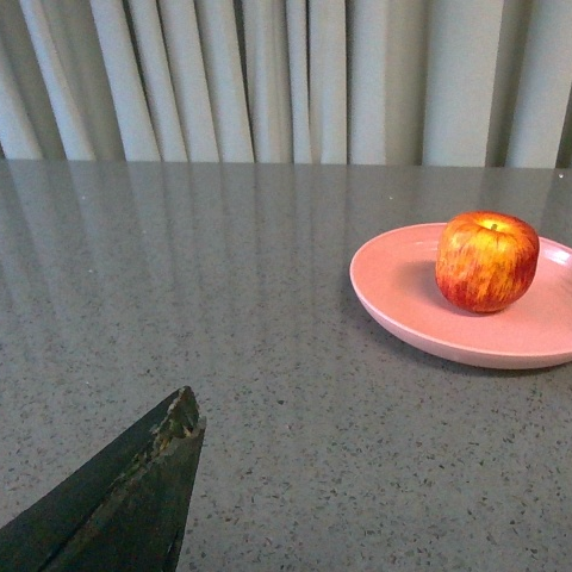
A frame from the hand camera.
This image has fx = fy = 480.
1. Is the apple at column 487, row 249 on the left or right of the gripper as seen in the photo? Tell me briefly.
To grasp the apple at column 487, row 249, the jaws have to slide right.
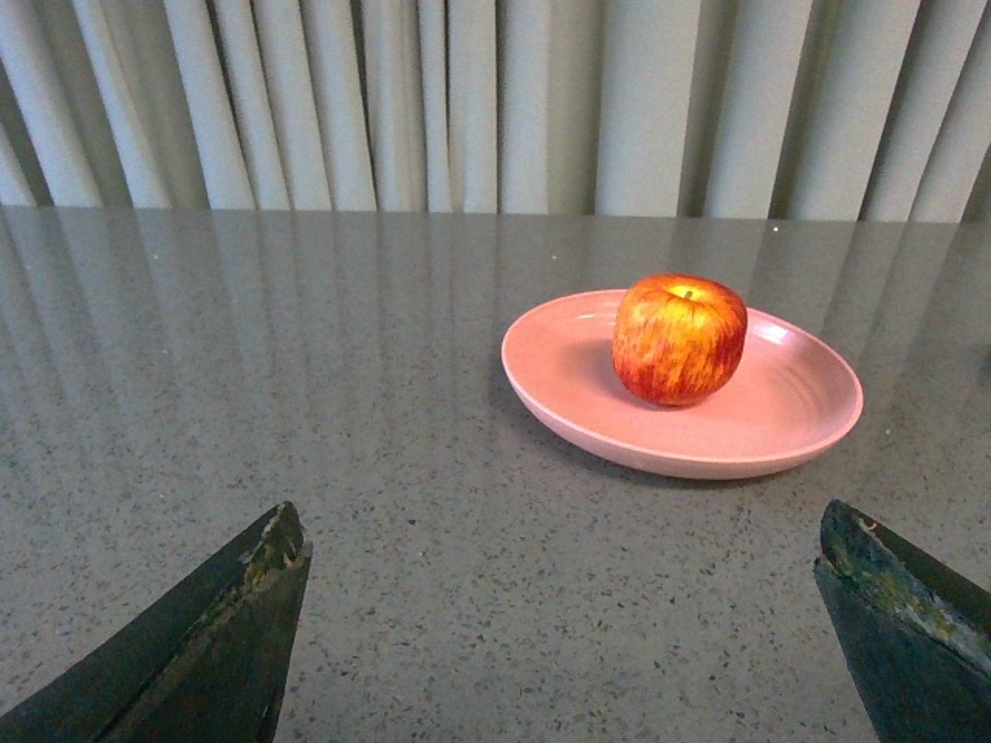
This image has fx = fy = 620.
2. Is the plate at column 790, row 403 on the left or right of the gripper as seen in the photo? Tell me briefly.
To grasp the plate at column 790, row 403, the jaws have to slide right.
